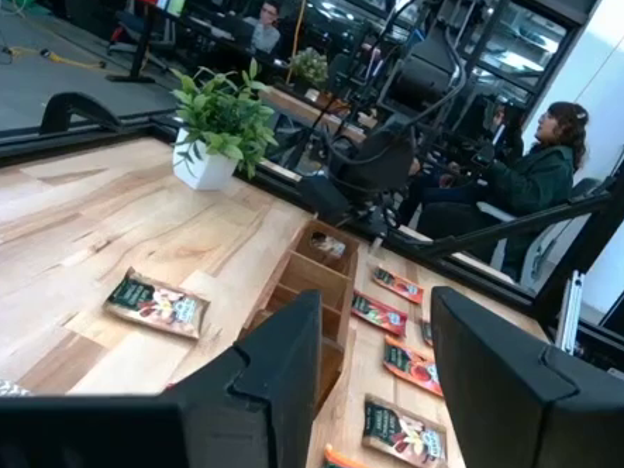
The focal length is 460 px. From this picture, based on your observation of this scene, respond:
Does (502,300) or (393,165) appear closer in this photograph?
(393,165)

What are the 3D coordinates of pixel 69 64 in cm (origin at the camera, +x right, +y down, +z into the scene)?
(-206.2, -145.2, 398.7)

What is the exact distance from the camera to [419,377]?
1.477ft

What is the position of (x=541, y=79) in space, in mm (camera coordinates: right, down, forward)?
(1723, -1156, 3301)

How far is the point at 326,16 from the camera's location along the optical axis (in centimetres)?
355.1

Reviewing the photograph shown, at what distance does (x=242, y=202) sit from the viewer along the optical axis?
2.238ft

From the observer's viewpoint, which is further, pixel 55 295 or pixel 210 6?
pixel 210 6

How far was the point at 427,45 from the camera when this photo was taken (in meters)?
0.554

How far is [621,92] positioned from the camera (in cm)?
315.3

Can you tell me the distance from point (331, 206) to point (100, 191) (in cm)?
26.1

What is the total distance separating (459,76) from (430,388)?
359 mm

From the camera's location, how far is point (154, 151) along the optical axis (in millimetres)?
710

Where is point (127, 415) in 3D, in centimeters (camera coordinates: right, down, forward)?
(-1.4, 1.4, 3.6)

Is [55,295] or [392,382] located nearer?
[55,295]

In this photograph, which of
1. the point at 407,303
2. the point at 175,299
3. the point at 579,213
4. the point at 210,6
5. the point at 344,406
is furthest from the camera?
the point at 210,6

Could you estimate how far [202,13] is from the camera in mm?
3658

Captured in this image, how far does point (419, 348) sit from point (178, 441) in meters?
0.497

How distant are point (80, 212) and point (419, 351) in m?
0.380

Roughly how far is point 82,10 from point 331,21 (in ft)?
8.033

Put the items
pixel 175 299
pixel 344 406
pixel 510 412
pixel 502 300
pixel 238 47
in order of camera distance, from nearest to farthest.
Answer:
pixel 510 412
pixel 344 406
pixel 175 299
pixel 502 300
pixel 238 47

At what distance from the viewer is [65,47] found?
13.303 feet

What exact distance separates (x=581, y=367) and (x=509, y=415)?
13 millimetres

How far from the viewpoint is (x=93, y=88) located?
3.647 m
